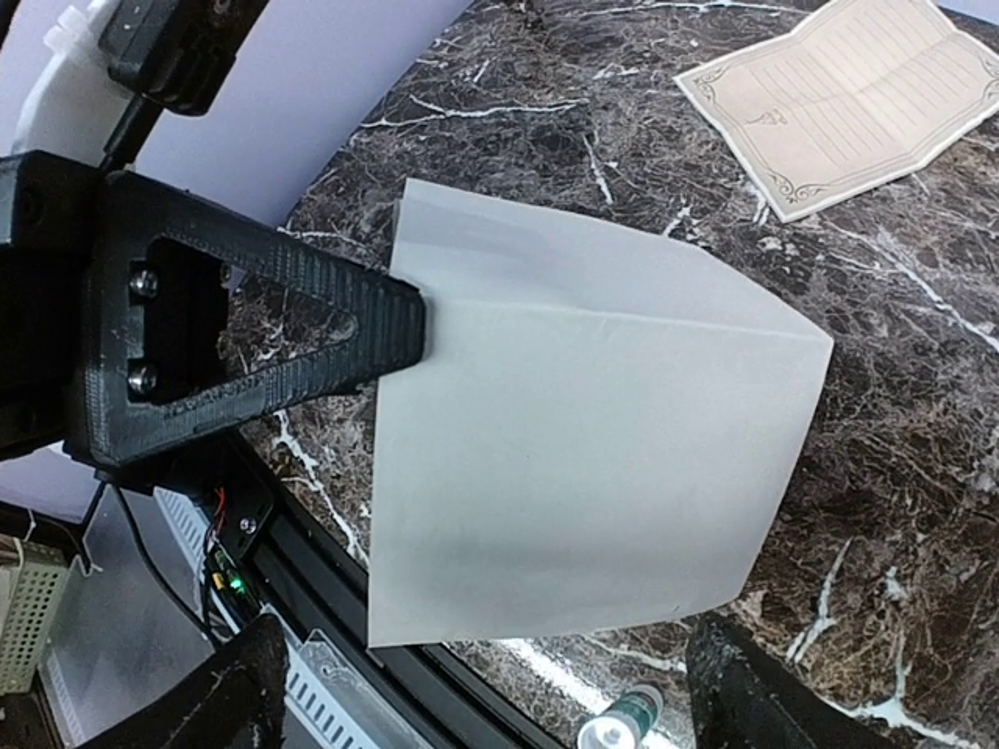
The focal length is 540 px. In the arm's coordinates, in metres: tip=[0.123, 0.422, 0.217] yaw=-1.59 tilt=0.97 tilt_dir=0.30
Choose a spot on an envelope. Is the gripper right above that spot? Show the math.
Envelope: at (587, 448)
Spot straight below the gripper: (570, 635)
Gap right in the picture ≈ 0.015 m
Gap up in the picture ≈ 0.046 m
Picture right, in the arm's axes = (cos(yaw), sin(yaw)) = (cos(-1.59), sin(-1.59)) = (-0.019, -1.000)
Picture up, in the arm's axes = (-sin(yaw), cos(yaw)) = (1.000, -0.019)
Move = gap right × picture right + gap up × picture up = 0.015 × (-0.019, -1.000) + 0.046 × (1.000, -0.019) = (0.046, -0.016) m
Target = tip + move = (0.123, 0.422) + (0.046, -0.016) = (0.169, 0.406) m
Length of the move = √(0.046² + (-0.016)²) = 0.049 m
Lined up (within 0.02 m)? 0.049 ≥ 0.02, so no
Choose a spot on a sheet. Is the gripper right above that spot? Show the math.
Sheet: at (831, 110)
Spot straight below the gripper: (570, 635)
Gap right in the picture ≈ 0.207 m
Gap up in the picture ≈ 0.334 m
Picture right, in the arm's axes = (cos(yaw), sin(yaw)) = (cos(-1.59), sin(-1.59)) = (-0.019, -1.000)
Picture up, in the arm's axes = (-sin(yaw), cos(yaw)) = (1.000, -0.019)
Move = gap right × picture right + gap up × picture up = 0.207 × (-0.019, -1.000) + 0.334 × (1.000, -0.019) = (0.330, -0.213) m
Target = tip + move = (0.123, 0.422) + (0.330, -0.213) = (0.453, 0.209) m
Length of the move = √(0.330² + (-0.213)²) = 0.393 m
Lined up (within 0.02 m)? 0.393 ≥ 0.02, so no
